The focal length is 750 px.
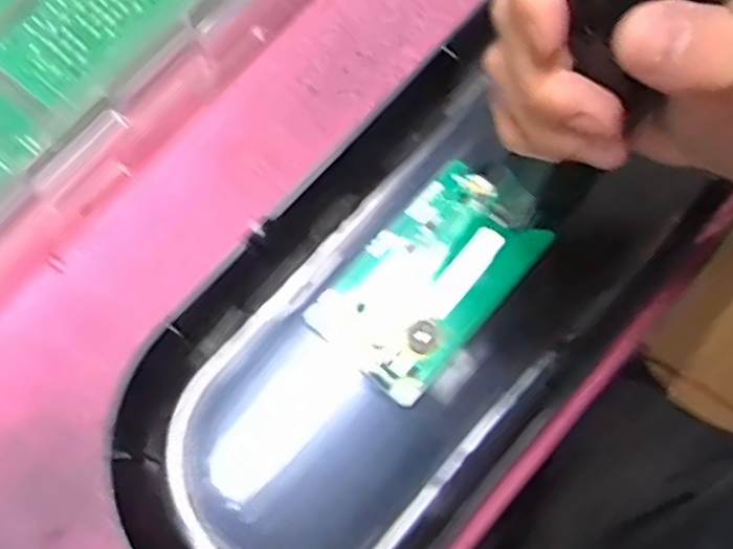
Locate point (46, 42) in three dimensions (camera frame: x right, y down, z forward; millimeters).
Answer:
(-154, -112, 363)

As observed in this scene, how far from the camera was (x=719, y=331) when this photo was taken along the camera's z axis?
69.9 cm

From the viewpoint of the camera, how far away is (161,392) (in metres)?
0.32

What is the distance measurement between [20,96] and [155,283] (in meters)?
0.11

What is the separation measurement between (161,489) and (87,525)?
0.147ft

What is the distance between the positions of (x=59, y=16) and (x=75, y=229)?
107mm

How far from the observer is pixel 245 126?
377 millimetres

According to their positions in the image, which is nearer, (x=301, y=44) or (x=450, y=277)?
(x=450, y=277)

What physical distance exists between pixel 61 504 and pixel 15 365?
0.216 feet

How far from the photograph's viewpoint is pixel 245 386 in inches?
13.05

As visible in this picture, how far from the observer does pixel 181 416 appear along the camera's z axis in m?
0.32

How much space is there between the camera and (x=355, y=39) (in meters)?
0.40

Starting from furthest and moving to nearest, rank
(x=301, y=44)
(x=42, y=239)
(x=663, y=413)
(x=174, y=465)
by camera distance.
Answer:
1. (x=663, y=413)
2. (x=301, y=44)
3. (x=42, y=239)
4. (x=174, y=465)

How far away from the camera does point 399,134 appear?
1.215ft

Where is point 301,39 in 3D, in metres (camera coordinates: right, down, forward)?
(-0.034, -0.123, 0.394)

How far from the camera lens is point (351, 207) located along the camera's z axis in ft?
1.20

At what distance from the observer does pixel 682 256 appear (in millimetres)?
371

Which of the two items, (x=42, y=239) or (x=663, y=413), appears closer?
(x=42, y=239)

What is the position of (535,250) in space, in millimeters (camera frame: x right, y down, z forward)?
(78, -11, 350)

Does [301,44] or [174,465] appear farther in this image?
[301,44]

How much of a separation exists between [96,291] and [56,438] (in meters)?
0.07

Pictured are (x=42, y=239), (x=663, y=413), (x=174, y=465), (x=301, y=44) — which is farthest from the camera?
(x=663, y=413)

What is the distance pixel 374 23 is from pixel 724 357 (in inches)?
19.56
